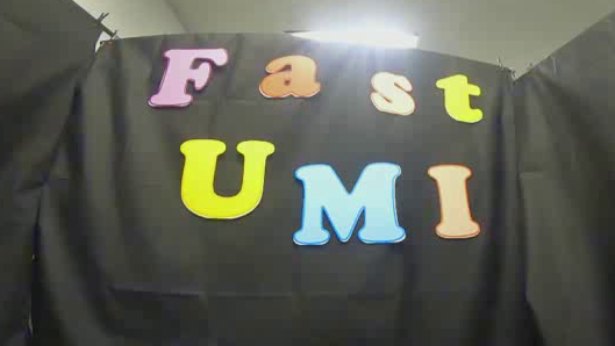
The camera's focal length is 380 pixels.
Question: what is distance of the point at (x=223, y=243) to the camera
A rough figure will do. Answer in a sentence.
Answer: Seen from the camera, the point at (x=223, y=243) lies at a depth of 1.2 m.

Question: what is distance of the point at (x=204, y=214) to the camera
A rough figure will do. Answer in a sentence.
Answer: Seen from the camera, the point at (x=204, y=214) lies at a depth of 1.2 m.

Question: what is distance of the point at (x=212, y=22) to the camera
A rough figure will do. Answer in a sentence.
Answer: Seen from the camera, the point at (x=212, y=22) lies at a depth of 3.5 m.

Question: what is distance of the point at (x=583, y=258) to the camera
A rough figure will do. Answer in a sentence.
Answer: Seen from the camera, the point at (x=583, y=258) lies at a depth of 0.9 m.

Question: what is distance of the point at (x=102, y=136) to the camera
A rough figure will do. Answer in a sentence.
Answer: Seen from the camera, the point at (x=102, y=136) lies at a depth of 1.3 m.

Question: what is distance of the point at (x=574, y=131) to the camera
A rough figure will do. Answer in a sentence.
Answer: Seen from the camera, the point at (x=574, y=131) lies at a depth of 1.1 m.

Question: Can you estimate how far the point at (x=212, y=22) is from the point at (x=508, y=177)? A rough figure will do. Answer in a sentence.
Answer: The real-world distance between the point at (x=508, y=177) and the point at (x=212, y=22) is approximately 3.4 m.

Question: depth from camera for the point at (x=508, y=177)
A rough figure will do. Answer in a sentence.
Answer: From where the picture was taken, the point at (x=508, y=177) is about 1.3 m away.

